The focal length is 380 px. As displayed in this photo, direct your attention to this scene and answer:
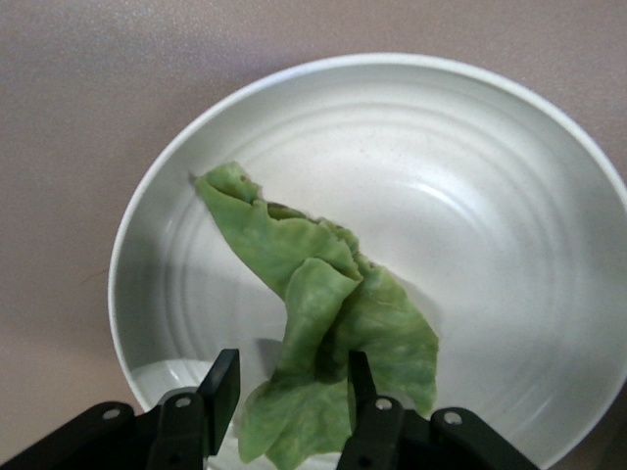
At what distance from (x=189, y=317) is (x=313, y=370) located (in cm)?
5.6

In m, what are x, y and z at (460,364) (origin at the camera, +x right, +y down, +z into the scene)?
(0.063, 0.055, 0.165)

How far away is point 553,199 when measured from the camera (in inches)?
5.18

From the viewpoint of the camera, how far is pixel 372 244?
0.149 m

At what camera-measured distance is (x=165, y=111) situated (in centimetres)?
14.3

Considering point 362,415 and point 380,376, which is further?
point 380,376

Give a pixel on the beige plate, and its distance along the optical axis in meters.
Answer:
(509, 196), 0.136 meters

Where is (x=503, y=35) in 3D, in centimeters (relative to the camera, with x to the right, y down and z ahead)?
(6.4, -7.0, 13.0)

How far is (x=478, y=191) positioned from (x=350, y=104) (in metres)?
0.057

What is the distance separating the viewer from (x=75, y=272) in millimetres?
168

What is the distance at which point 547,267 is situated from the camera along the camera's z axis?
144 mm

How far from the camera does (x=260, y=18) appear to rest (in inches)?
5.18

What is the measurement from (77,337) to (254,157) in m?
0.127

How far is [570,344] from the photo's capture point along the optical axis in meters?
0.150

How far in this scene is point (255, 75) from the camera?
13.8 centimetres

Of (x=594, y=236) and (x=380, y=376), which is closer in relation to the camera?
(x=594, y=236)

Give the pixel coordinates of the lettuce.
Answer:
(323,334)

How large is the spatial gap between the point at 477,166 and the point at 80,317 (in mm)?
183

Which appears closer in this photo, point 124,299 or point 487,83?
point 487,83
